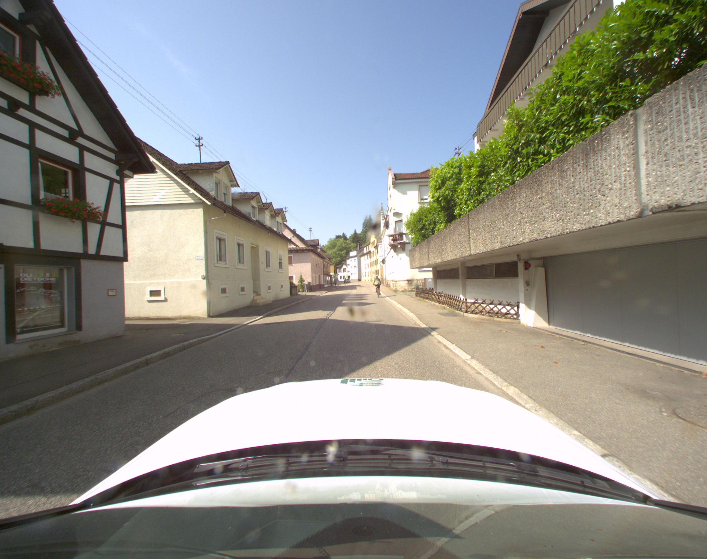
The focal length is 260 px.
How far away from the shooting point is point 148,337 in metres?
8.22

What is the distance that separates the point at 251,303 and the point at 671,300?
17095mm

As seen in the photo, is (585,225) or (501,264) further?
(501,264)

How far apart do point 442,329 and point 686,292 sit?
453cm

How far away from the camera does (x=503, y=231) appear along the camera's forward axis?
6269 mm

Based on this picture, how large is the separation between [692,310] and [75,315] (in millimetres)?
13338

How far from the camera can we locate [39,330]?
6.48 metres

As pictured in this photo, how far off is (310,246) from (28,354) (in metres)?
37.7

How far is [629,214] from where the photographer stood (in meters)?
3.36

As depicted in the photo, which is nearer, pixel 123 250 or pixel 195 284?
pixel 123 250

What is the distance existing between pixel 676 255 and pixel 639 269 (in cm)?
67

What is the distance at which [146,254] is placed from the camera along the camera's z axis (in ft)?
40.1

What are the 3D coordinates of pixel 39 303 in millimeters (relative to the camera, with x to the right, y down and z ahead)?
(-9425, 761, 7818)

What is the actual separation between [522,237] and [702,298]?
2.76 m

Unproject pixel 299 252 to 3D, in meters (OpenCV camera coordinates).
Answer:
(-8.07, -3.47, 35.93)

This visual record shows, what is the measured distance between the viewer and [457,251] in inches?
368

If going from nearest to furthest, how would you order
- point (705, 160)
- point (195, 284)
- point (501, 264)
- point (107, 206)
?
point (705, 160) < point (107, 206) < point (501, 264) < point (195, 284)

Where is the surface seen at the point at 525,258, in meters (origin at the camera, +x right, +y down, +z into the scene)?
(5.13, -0.59, 8.14)

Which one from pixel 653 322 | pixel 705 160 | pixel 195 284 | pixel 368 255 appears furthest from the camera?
pixel 368 255

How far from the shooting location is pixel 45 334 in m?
6.43

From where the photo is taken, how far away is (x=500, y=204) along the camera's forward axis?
20.6 feet

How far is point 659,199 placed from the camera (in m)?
3.02

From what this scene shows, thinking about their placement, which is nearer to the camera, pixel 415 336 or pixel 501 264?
pixel 415 336
